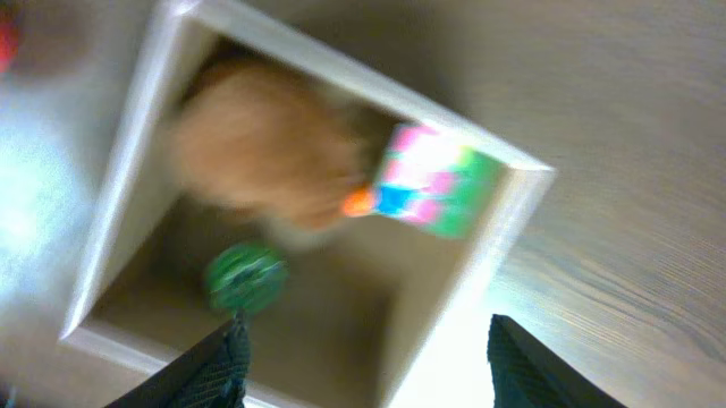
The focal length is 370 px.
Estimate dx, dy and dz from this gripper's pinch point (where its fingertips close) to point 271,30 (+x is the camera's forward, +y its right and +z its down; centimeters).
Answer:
(6.9, -3.9, -11.2)

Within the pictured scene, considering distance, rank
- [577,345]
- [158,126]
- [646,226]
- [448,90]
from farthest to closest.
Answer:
[577,345]
[646,226]
[448,90]
[158,126]

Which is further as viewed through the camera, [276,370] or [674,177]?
[674,177]

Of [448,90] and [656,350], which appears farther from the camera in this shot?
[656,350]

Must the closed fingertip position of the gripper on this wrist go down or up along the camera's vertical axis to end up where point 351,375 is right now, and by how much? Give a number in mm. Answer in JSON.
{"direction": "down", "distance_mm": 86}

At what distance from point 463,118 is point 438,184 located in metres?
0.075

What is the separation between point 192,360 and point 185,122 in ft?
0.480

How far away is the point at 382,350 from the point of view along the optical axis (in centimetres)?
27.9

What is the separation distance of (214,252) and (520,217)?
0.240 meters

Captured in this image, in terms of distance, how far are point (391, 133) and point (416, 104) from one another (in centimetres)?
8.5

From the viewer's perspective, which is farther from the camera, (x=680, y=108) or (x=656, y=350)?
(x=656, y=350)

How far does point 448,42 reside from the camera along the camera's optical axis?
256 millimetres

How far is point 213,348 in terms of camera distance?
0.245 feet

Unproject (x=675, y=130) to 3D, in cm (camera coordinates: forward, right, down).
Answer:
(27.2, 23.6, -5.4)

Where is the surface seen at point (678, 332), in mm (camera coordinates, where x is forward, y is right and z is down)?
(314, 275, 112)

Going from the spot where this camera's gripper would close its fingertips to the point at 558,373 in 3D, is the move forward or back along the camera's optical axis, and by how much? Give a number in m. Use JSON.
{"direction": "back", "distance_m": 0.030}

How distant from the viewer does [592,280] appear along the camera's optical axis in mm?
301

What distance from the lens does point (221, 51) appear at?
19.1cm

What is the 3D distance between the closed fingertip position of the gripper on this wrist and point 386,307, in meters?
0.215

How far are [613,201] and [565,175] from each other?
0.046 m

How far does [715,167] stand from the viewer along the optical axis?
27.9 centimetres

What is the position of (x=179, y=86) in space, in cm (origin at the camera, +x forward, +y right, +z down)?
(18.6, -9.1, -5.9)

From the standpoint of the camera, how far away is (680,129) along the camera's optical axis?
272 millimetres

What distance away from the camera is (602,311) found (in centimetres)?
30.8

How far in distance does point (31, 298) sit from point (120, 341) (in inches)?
6.57

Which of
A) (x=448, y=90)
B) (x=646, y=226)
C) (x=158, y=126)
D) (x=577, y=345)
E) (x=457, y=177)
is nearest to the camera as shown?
(x=158, y=126)

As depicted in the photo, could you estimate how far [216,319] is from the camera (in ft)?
0.837
